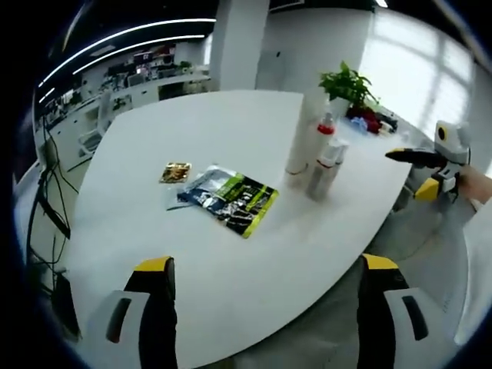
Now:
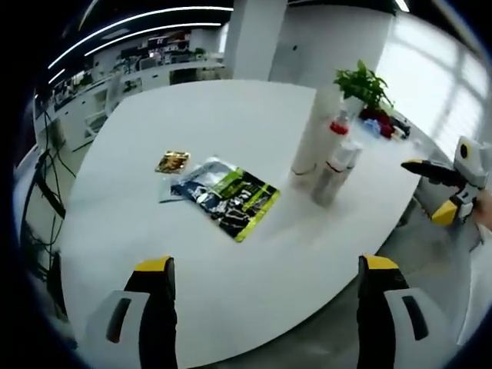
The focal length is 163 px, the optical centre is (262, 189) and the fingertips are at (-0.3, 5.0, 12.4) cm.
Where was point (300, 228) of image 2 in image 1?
[298, 223]
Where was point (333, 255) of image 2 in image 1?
[331, 245]
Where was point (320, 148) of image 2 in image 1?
[309, 149]
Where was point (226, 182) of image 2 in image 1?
[228, 187]
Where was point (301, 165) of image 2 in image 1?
[295, 166]
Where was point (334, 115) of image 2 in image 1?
[320, 117]
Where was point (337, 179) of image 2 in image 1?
[328, 175]
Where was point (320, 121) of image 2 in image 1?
[308, 123]
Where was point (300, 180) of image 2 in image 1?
[295, 179]
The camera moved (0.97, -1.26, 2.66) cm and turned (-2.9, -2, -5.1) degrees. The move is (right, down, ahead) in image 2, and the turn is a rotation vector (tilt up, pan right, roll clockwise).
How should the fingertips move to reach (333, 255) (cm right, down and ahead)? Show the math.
Same point in image 1: (331, 245)
Lens distortion: too large to triangulate
Depth by eye ≈ 22.0 cm
Right of the camera ≈ 11.0 cm
Down from the camera ≈ 10.2 cm
Offset = (right, down, depth) - fingertips = (11.0, 10.2, 22.0) - (-0.3, 5.0, 12.4) = (11.3, 5.2, 9.6) cm
If I closed now, would that point be between the fingertips? no
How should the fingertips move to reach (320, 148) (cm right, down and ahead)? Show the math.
Same point in image 1: (309, 149)
Lens distortion: small
Corrected for the turn = (309, 149) rotated by (2.9, 2, 5.1) degrees = (320, 144)
Disparity in y = 144 - 148 = -4 px, too small to triangulate
Depth by eye ≈ 25.4 cm
Right of the camera ≈ 9.7 cm
Down from the camera ≈ -6.8 cm
Offset = (right, down, depth) - fingertips = (9.7, -6.8, 25.4) - (-0.3, 5.0, 12.4) = (10.0, -11.8, 13.0) cm
If I closed now, would that point be between the fingertips? no
